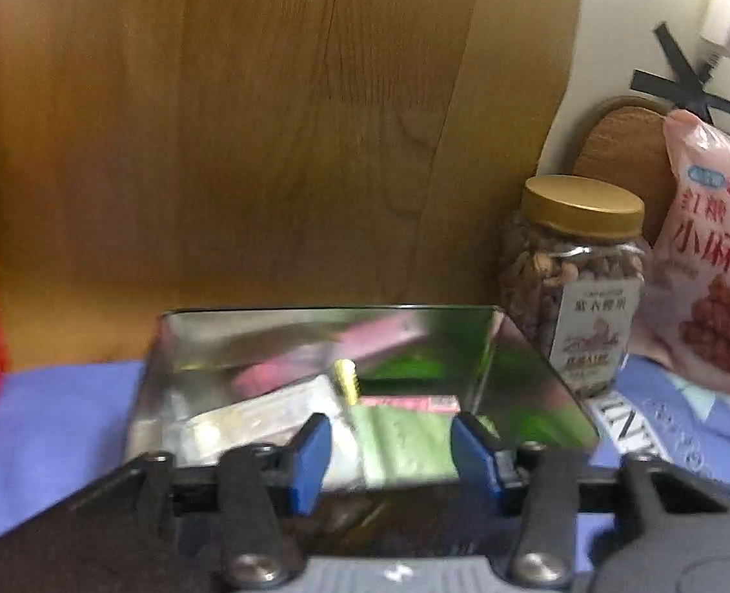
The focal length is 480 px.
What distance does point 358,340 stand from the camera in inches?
11.33

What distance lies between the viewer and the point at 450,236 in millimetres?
375

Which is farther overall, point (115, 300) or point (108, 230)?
point (115, 300)

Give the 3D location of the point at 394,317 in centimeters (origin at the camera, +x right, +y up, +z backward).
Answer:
(1.7, -1.2, -28.3)

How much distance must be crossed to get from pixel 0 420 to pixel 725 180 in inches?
22.62

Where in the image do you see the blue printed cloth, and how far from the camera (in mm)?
(57, 437), 246 mm

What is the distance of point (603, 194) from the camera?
308 millimetres

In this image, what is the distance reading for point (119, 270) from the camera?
32.6cm

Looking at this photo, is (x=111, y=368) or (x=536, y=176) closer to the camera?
(x=111, y=368)

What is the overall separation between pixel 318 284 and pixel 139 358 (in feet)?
0.502

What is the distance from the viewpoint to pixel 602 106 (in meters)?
0.335

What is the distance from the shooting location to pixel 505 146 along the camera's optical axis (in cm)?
33.8

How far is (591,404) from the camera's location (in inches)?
13.26

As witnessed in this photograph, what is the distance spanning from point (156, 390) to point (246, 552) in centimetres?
17.5

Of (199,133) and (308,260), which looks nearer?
(199,133)

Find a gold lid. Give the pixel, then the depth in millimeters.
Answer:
(584,210), 282 millimeters

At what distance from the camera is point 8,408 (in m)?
0.256

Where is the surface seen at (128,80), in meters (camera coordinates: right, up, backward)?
(-0.151, 0.137, -0.255)

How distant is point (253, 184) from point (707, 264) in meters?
0.368
